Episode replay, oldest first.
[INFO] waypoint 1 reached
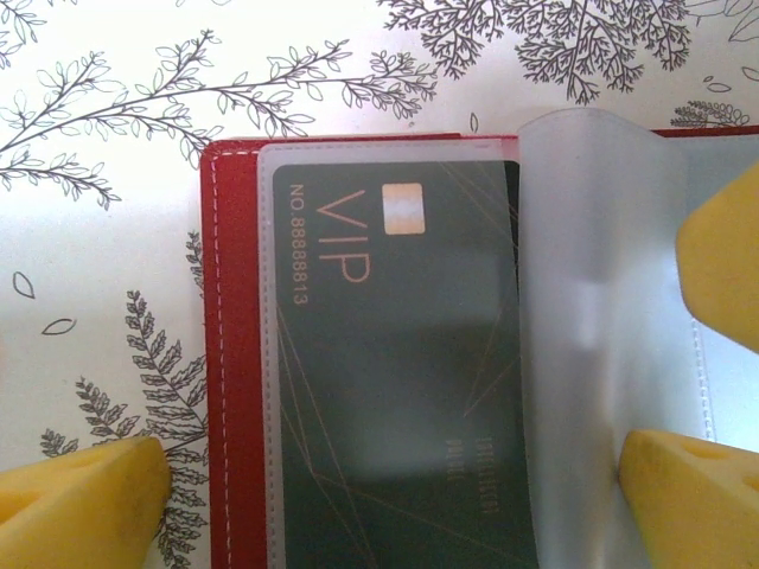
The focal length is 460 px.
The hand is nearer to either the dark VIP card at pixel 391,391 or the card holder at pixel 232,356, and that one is the dark VIP card.
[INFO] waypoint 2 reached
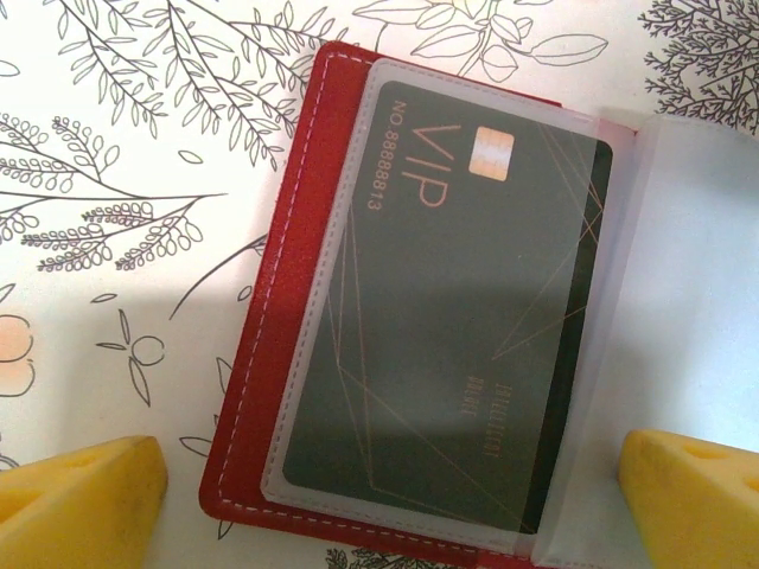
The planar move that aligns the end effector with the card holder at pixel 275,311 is 2.4 cm left and 2.6 cm up.
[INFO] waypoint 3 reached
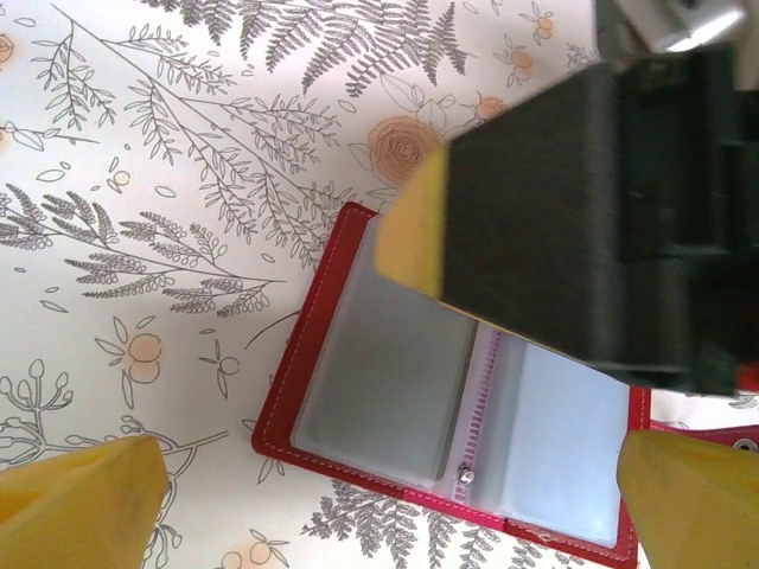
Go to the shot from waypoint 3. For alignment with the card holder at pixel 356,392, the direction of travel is left.
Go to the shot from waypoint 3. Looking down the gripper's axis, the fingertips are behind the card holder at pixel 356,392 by 7.2 cm.
